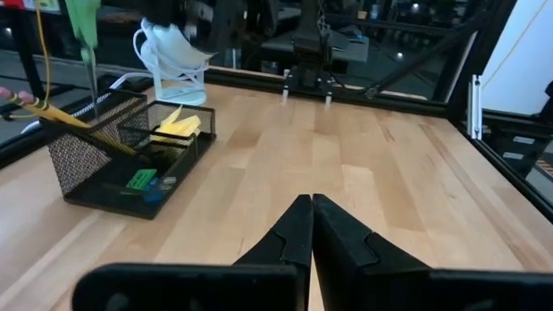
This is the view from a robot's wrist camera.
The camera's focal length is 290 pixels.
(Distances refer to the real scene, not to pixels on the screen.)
Q1. The spot at pixel x=259, y=233 is how far from the spot at pixel x=499, y=207?
A1. 353 millimeters.

Q2. Is the spot at pixel x=145, y=149 less than 800 millimeters from the camera?
A2. Yes.

Q3. From this vantage point, how far off is the spot at pixel x=435, y=187?
A3. 436 millimeters.

Q4. What depth would a depth sensor at the camera report for the spot at pixel x=324, y=154?
A4. 488 millimeters.

Q5. What distance is the spot at pixel x=35, y=82 from the camera at?
A5. 2401 millimeters.

Q6. Of the two, the spot at pixel x=499, y=207 and the spot at pixel x=259, y=233, which is closest to the camera?
A6. The spot at pixel x=259, y=233.

Q7. Could you estimate how far the spot at pixel x=200, y=115 is from the camera?
A7. 465 millimeters.

